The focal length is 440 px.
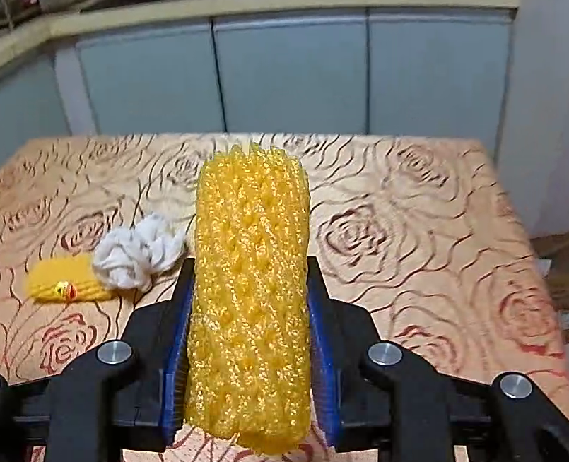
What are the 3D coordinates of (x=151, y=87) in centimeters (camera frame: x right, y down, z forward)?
(-33.2, -35.4, 101.1)

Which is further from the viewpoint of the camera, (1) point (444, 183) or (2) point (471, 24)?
(2) point (471, 24)

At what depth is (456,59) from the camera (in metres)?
0.942

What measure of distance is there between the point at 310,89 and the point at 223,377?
3.260 feet

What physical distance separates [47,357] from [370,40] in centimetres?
91.8

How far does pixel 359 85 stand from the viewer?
0.996m

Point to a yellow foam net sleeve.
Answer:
[250, 289]

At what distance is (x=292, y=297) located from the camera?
0.101 m

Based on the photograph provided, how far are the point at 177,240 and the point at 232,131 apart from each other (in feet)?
2.518

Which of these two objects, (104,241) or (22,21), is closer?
(104,241)

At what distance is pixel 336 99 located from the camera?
40.14 inches

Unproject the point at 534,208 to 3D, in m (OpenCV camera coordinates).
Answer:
(0.610, -0.033, 0.936)

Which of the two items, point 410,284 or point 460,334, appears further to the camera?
point 410,284

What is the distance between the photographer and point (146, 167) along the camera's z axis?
0.500 m

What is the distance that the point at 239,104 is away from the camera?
1.035 metres

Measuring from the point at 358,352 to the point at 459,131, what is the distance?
44.00 inches

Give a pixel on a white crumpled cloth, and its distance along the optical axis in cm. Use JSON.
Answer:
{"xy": [141, 253], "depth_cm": 32.7}

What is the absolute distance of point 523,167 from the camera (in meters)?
0.968

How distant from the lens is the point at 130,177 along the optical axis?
483 mm
